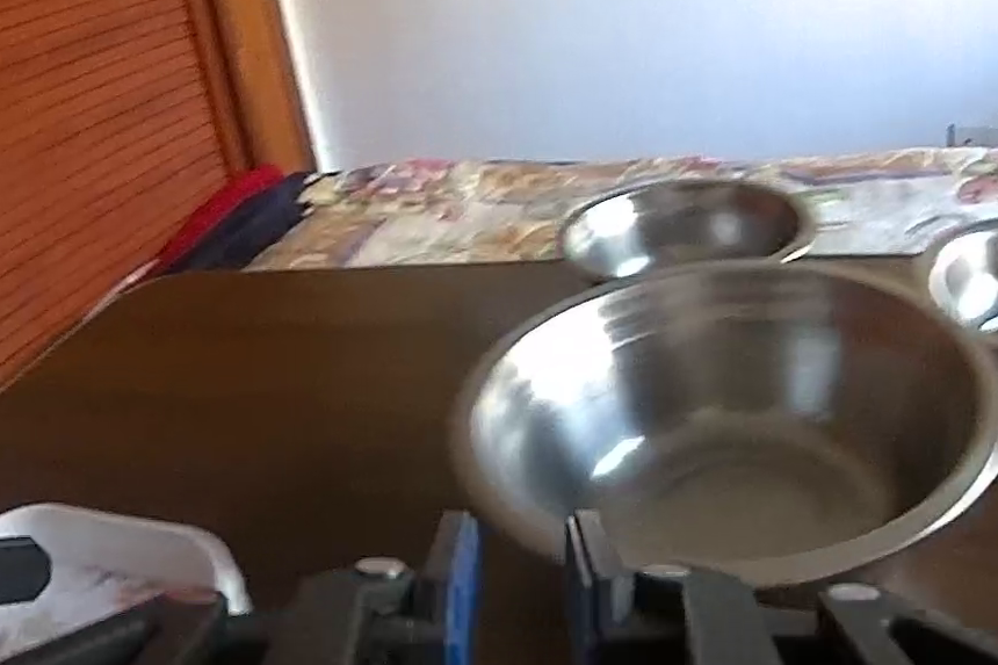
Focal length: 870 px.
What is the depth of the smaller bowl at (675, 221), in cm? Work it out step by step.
Real span ≈ 12.6 cm
Edge pixels: (559, 239), (807, 210)
Apparent span = √((807 - 559)² + (239 - 210)²) = 250 px
Depth = focal length · real span / apparent span = 870 · 12.6 / 250 = 43.8 cm
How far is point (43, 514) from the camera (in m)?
0.301
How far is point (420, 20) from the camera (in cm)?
222.3
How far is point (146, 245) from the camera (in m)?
1.232
